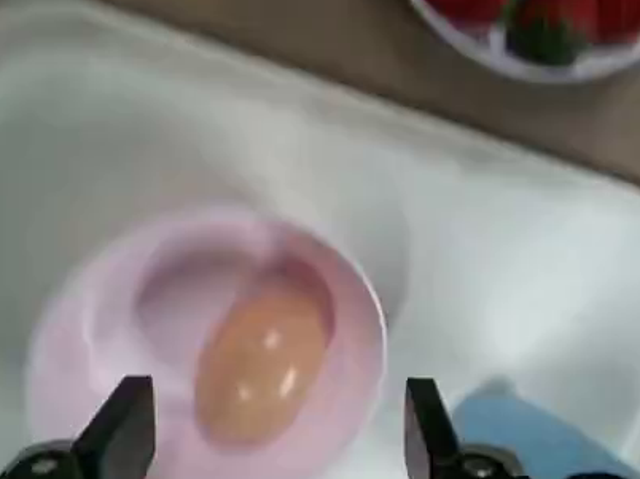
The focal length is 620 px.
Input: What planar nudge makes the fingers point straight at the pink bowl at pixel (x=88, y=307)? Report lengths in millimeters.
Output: 67 millimetres to the left; 11 millimetres up
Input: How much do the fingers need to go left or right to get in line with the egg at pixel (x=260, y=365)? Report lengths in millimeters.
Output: 11 millimetres to the left
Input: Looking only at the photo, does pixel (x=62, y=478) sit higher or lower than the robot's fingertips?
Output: lower
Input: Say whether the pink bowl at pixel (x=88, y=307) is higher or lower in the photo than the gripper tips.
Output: higher
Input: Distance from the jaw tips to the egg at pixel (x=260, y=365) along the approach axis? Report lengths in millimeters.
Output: roughly 53 millimetres
